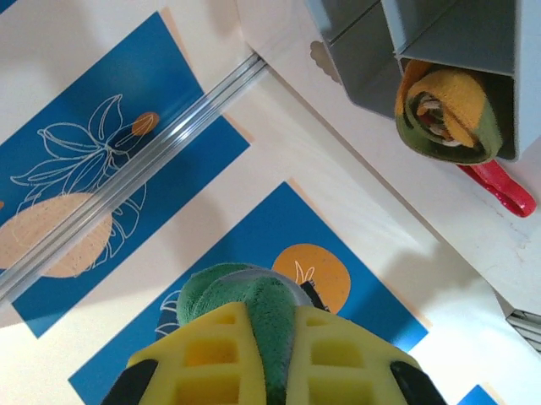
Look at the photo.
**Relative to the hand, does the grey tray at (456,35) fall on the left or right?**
right

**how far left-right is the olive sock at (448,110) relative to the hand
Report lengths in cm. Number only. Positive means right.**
9.5

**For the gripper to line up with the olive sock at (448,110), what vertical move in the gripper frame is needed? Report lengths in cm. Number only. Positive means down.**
-3.6

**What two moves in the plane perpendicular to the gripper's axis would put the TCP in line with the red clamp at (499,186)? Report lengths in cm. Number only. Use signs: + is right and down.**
(22.5, 6.1)

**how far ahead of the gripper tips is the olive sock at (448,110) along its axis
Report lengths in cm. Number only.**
11.4

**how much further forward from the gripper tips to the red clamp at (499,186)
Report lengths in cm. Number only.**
23.2

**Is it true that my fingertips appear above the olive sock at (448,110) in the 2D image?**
no

